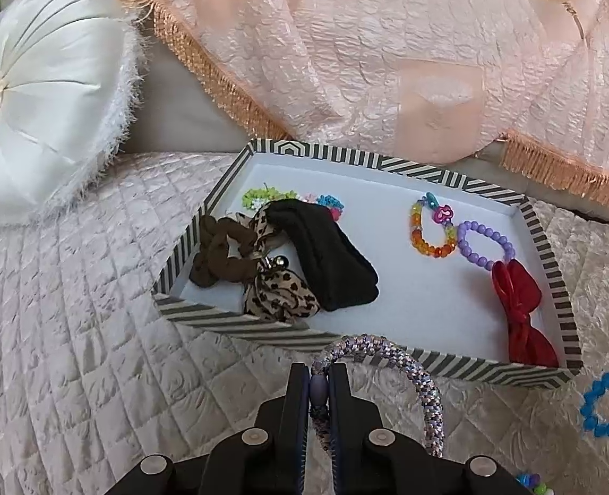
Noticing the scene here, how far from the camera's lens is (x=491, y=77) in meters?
0.289

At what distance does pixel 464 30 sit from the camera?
11.17 inches

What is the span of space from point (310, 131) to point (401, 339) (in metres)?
0.260

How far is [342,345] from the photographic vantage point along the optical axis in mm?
125

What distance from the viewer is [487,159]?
0.360 metres

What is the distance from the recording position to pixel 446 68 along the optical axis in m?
0.306

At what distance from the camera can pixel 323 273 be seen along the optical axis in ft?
0.764

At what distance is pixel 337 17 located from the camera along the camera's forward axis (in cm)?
31.0

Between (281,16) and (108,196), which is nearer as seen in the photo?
(281,16)

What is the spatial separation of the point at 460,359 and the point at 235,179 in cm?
26.6

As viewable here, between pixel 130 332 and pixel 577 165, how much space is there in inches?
21.52

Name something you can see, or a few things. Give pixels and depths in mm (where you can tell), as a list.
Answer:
- striped tray [550, 273]: 249 mm
- round white cushion [38, 108]
- black band [330, 262]
- silver-lilac woven bracelet [417, 380]
- red bow [520, 305]: 223 mm
- quilted cover [55, 332]: 221 mm

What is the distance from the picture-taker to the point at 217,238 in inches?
9.00

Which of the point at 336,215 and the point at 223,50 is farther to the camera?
the point at 223,50

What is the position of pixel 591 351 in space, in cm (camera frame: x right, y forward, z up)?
(28.3, 21.6, -9.1)

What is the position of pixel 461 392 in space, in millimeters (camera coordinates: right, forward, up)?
(114, 199, -102)

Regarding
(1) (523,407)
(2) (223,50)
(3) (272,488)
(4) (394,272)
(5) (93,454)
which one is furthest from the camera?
(2) (223,50)

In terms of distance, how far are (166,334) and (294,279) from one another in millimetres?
108
